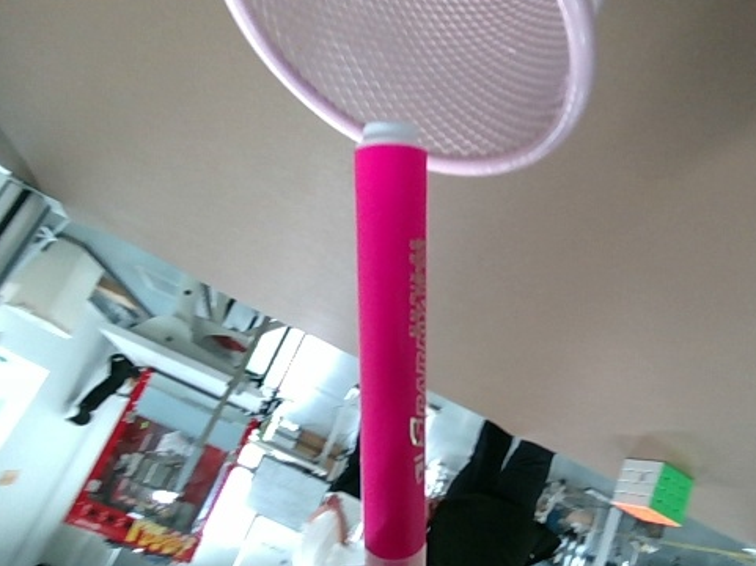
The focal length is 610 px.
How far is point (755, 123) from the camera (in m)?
0.234
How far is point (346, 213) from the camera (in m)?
0.434
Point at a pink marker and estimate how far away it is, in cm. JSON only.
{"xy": [390, 162], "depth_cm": 12.0}
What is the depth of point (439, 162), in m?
0.169
